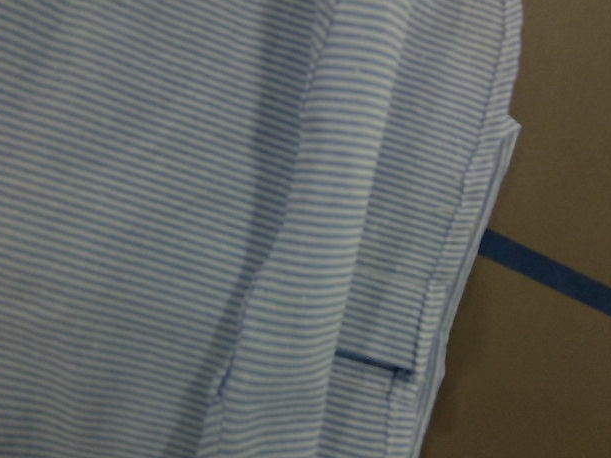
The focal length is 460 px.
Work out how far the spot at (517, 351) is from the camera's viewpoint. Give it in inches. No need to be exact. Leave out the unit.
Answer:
7
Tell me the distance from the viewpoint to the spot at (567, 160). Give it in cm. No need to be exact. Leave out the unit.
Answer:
17
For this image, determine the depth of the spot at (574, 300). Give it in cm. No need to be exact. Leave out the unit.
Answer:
17
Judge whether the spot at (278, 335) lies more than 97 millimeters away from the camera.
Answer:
yes
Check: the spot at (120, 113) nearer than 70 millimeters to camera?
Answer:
no
